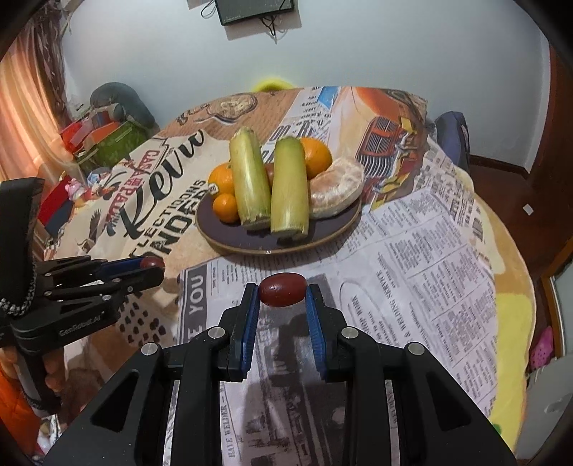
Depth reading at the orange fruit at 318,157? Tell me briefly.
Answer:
Roughly 25.9 centimetres from the viewpoint.
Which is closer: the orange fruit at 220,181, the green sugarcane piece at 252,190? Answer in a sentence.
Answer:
The green sugarcane piece is closer.
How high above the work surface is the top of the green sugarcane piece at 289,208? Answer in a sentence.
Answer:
Its top is 6.8 centimetres up.
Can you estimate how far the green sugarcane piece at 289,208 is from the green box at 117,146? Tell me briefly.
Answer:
155.7 centimetres or so.
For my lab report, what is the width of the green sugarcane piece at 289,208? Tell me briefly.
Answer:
About 3.3 centimetres across.
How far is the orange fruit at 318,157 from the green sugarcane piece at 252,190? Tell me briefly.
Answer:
Straight line: 10.2 centimetres.
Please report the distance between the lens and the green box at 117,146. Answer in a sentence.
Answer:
I'd estimate 110.8 centimetres.
